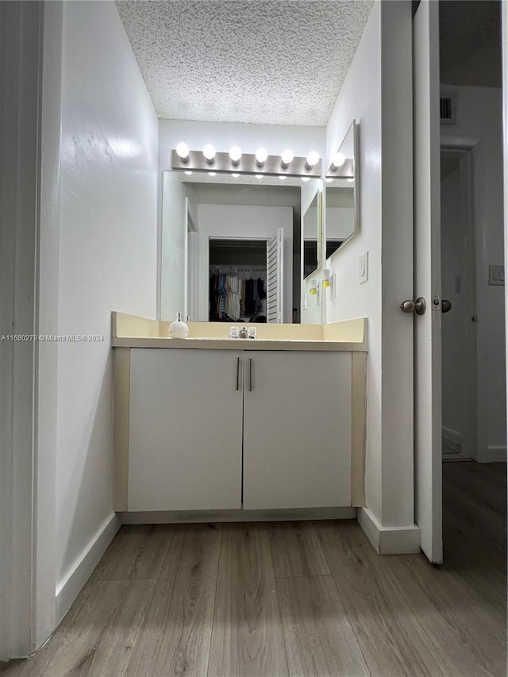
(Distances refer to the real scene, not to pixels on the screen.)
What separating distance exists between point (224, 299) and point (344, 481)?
1.18 metres

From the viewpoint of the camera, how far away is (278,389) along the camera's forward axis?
1349 mm

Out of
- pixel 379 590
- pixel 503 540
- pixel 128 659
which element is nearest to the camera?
pixel 128 659

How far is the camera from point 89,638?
0.82 metres

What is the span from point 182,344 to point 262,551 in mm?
855

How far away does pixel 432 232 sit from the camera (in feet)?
3.67

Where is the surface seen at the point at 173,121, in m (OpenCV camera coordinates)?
(-0.50, -1.35, 1.97)

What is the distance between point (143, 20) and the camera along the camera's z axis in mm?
1366

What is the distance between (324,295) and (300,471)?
1.04m

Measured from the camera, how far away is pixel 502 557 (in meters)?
1.14

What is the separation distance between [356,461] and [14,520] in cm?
119

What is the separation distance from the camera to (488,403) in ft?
6.78

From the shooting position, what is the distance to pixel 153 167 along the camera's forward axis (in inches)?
73.4

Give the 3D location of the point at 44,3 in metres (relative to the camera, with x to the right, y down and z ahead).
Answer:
(-0.52, -0.84, 0.79)

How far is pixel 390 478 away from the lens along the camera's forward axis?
1190mm

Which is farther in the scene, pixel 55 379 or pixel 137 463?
pixel 137 463

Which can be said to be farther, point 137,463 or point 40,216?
point 137,463

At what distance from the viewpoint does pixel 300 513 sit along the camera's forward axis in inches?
54.3

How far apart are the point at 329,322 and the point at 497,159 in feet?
5.35

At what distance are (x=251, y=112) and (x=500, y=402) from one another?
2.42 meters

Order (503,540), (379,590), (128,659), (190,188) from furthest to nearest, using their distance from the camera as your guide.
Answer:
(190,188) → (503,540) → (379,590) → (128,659)

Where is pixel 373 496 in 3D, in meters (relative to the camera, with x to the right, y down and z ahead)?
(0.48, 0.64, 1.27)

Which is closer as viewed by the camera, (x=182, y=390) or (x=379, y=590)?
(x=379, y=590)
